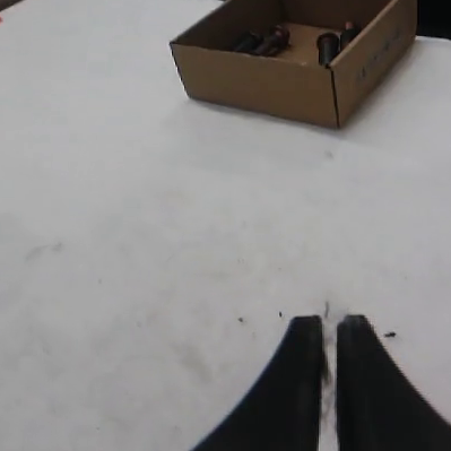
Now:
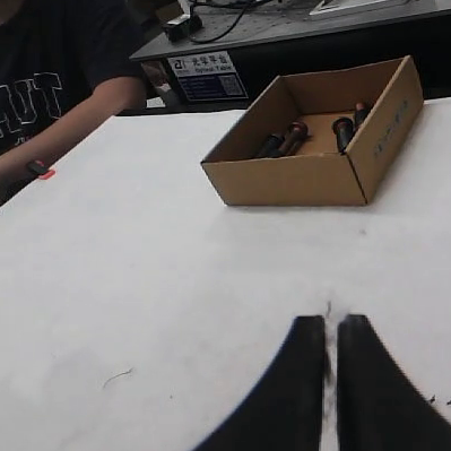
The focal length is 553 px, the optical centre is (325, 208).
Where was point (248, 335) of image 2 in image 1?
[192, 233]
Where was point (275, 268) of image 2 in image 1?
[231, 172]
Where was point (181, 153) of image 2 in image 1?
[145, 31]
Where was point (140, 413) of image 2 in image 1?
[64, 289]
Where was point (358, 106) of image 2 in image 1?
[348, 25]
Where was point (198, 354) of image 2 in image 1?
[135, 242]
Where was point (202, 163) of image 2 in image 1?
[172, 44]
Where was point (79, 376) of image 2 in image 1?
[1, 240]
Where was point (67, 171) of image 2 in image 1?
[16, 21]
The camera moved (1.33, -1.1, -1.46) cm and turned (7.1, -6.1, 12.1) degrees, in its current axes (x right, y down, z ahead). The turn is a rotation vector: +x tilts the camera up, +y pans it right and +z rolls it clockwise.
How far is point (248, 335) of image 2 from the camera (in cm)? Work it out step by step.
In image 1: (192, 233)
Lens distortion: small
Corrected for the turn = (192, 233) rotated by (-7.1, 6.1, -12.1) degrees = (266, 322)
Disparity in x = 266 - 248 = 18 px
Pixels from centre = 266 - 325 = -59 px
Depth = (focal length * move right - pixels from centre * move ahead) / disparity = (553 * 1.33 - (-59) * (-1.46)) / 18 = (735.49 - 86.14) / 18 = 649.35 / 18 = 36.1 cm
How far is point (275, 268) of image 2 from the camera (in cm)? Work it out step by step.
In image 1: (231, 172)
Lens distortion: small
Corrected for the turn = (231, 172) rotated by (-7.1, 6.1, -12.1) degrees = (292, 254)
Disparity in x = 292 - 275 = 17 px
Pixels from centre = 292 - 325 = -33 px
Depth = (focal length * move right - pixels from centre * move ahead) / disparity = (553 * 1.33 - (-33) * (-1.46)) / 17 = (735.49 - 48.18) / 17 = 687.31 / 17 = 40.4 cm
